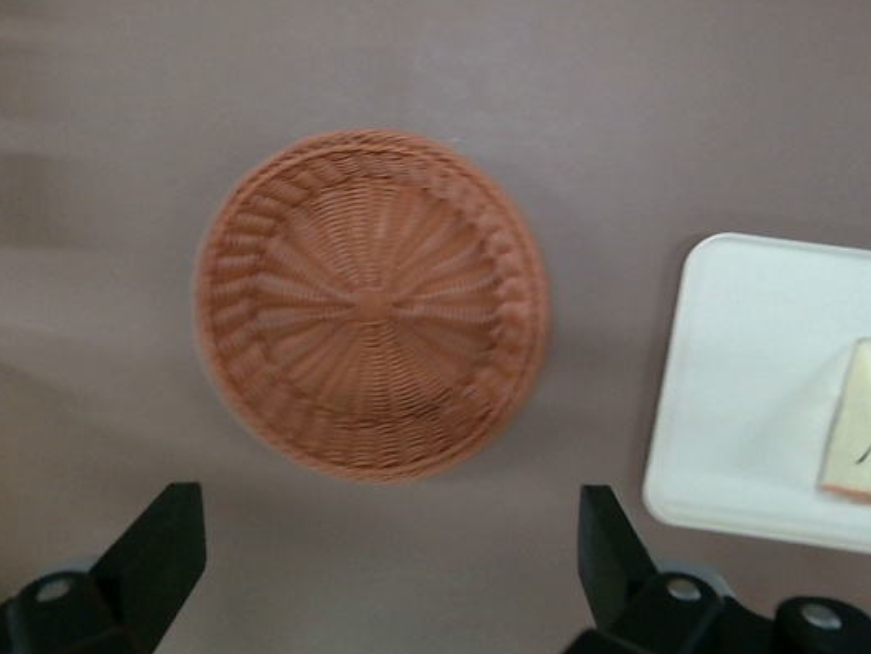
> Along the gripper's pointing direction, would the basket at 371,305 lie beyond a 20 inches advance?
no
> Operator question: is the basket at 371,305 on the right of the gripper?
no
